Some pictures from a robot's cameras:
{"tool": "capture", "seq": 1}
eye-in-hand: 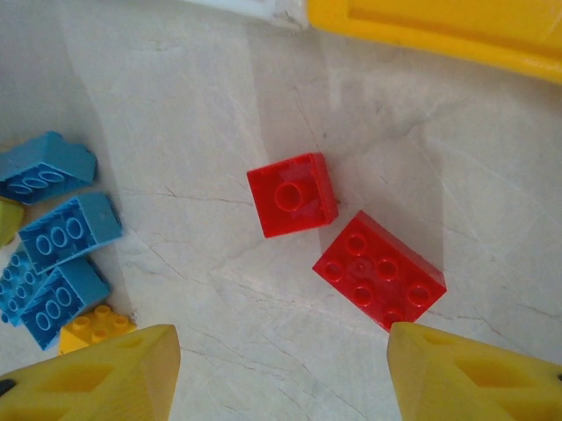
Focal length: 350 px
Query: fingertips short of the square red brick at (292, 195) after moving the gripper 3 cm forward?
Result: yes
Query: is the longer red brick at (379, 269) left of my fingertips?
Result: no
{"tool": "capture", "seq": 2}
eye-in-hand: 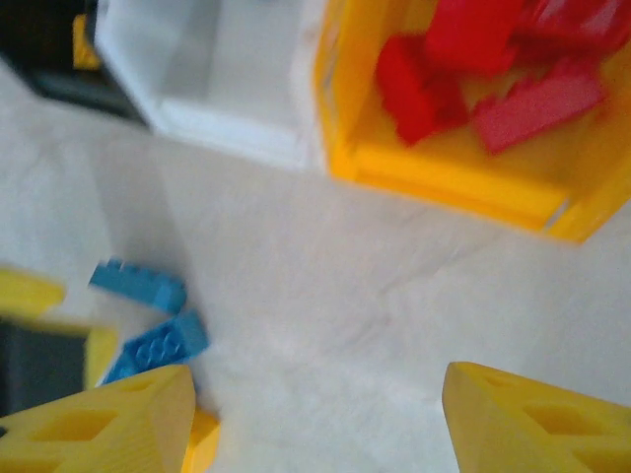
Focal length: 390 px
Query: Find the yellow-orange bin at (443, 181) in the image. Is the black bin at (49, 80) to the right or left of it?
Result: left
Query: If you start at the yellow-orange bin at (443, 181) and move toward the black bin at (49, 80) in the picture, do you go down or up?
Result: up
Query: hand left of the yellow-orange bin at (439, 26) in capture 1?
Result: yes
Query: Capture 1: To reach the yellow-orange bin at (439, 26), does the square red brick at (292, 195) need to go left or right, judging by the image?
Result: right
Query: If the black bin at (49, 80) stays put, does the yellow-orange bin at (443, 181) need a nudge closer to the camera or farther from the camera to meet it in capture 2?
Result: farther
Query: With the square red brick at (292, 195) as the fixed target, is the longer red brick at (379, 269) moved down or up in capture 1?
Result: up
